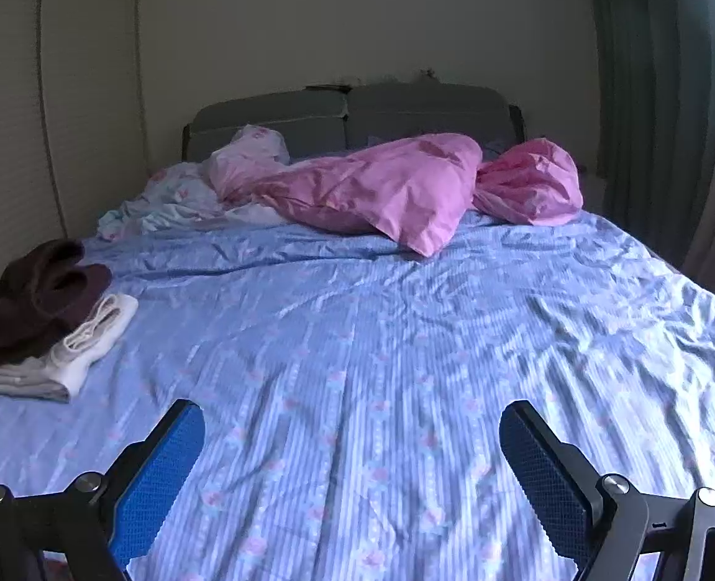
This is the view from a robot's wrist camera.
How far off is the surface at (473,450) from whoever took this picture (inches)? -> around 13.8 in
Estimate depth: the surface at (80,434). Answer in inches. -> around 14.0 in
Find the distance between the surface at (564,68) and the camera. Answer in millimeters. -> around 1775 mm
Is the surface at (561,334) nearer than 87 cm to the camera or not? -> yes
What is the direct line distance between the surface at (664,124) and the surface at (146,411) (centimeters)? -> around 212.6 cm
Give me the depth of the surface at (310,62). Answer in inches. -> around 75.8 in
